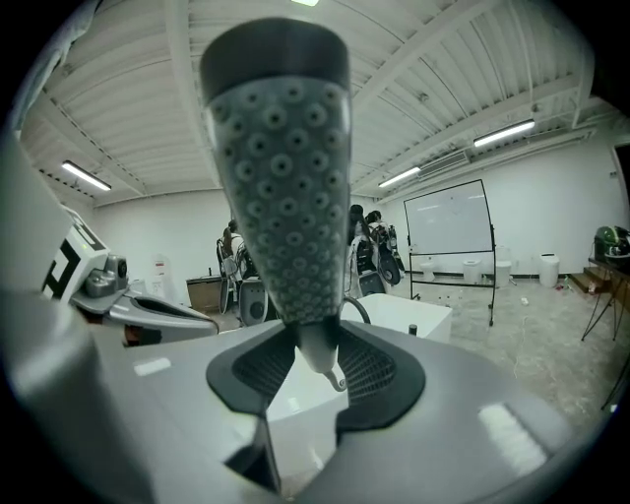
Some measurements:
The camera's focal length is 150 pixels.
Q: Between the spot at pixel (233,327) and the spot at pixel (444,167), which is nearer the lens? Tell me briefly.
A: The spot at pixel (233,327).
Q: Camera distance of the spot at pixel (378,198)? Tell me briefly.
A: Depth: 4.83 meters.
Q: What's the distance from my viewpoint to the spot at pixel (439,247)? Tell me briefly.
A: Around 1.74 meters.
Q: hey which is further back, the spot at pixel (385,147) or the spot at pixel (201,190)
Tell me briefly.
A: The spot at pixel (201,190).
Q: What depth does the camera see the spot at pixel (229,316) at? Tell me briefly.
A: 2.34 meters.
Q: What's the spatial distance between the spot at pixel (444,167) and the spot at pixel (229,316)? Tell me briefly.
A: Roughly 5.32 meters.
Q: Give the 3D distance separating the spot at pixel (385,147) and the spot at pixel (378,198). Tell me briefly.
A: My estimate is 2.60 meters.
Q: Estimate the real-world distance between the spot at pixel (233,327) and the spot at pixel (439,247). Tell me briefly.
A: My estimate is 3.29 meters.
